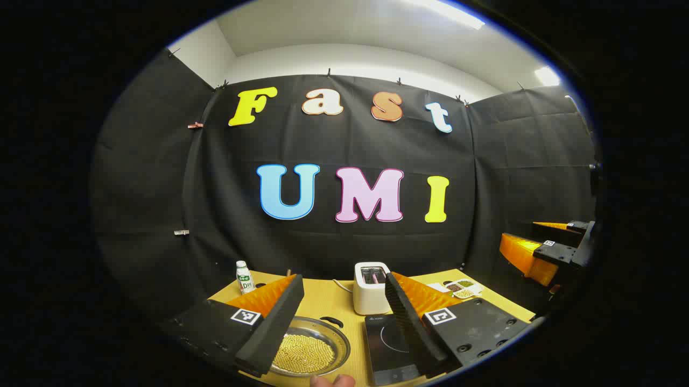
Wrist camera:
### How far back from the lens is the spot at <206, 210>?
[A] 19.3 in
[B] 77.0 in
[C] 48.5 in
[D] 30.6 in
[D]

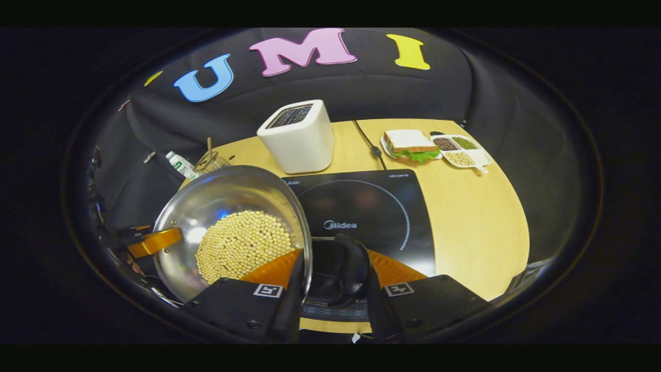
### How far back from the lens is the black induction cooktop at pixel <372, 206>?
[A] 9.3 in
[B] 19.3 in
[A]

